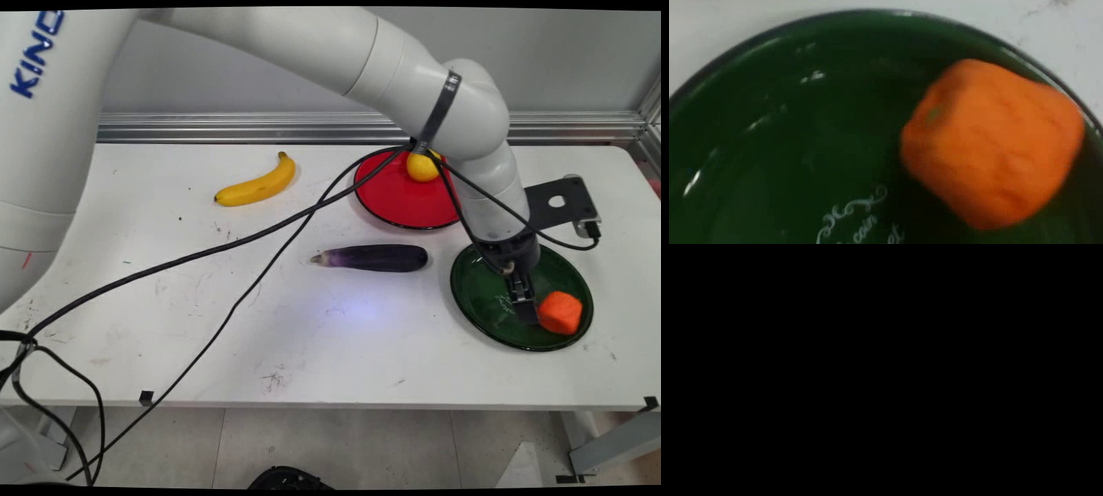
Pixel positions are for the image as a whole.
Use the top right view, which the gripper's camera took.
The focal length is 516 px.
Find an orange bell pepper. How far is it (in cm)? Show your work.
Position in the image: (993, 142)
Opposite edges: (923, 99), (1059, 188)
Apparent size = sqrt((1059 - 923)^2 + (188 - 99)^2) = 163 px
Physical size ≈ 5.9 cm
Distance = focal length * physical size / apparent size = 516 * 5.9 / 163 = 18.7 cm
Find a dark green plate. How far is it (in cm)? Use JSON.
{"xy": [715, 219], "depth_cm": 23.3}
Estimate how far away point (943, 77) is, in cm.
20.1
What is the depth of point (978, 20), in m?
0.254
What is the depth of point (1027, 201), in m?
0.182
